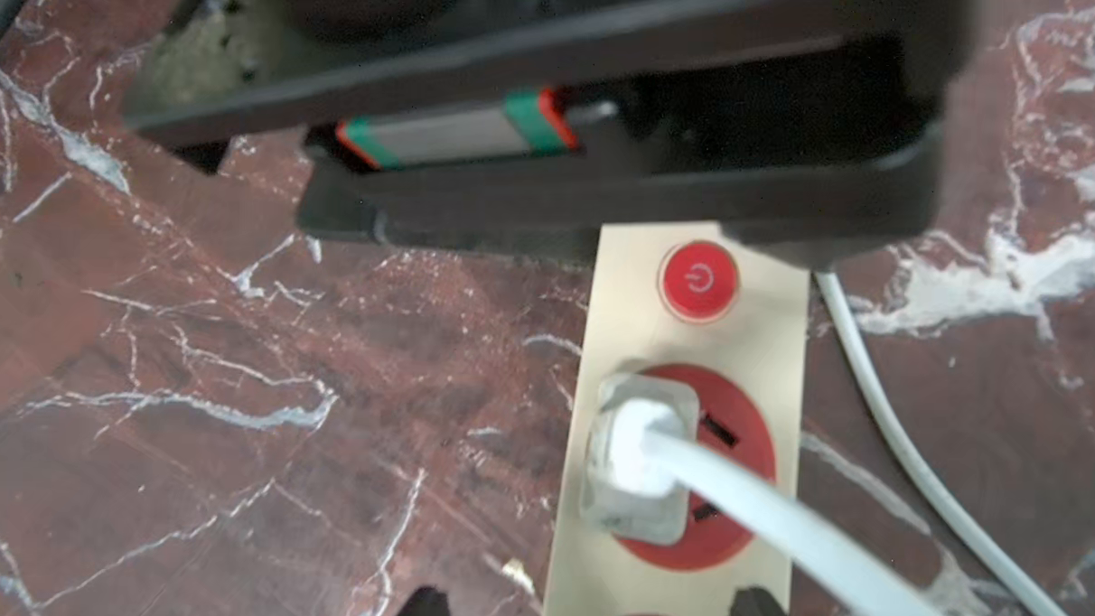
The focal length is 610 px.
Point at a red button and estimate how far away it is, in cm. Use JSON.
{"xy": [700, 274], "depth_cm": 13.1}
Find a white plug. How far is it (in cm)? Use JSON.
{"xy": [633, 499], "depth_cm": 10.9}
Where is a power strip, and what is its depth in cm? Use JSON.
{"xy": [676, 322], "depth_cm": 12.9}
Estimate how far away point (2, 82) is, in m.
0.211
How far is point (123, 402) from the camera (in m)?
0.172
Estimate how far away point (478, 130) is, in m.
0.065
